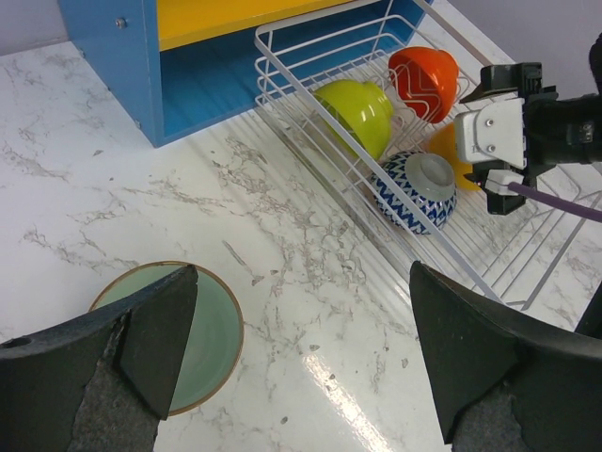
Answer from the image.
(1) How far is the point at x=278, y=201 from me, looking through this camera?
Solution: Estimated at 17.7 in.
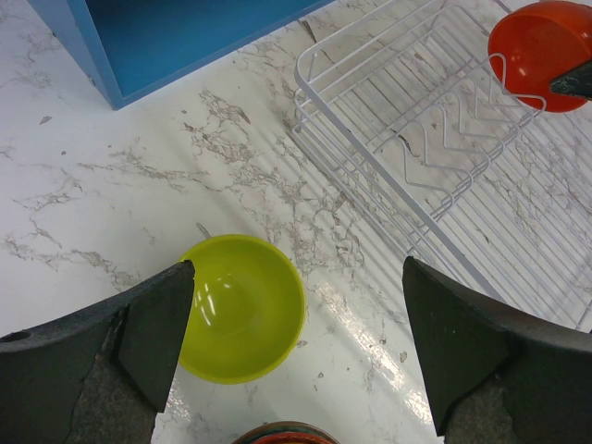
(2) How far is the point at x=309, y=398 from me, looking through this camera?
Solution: Estimated at 12.8 in.
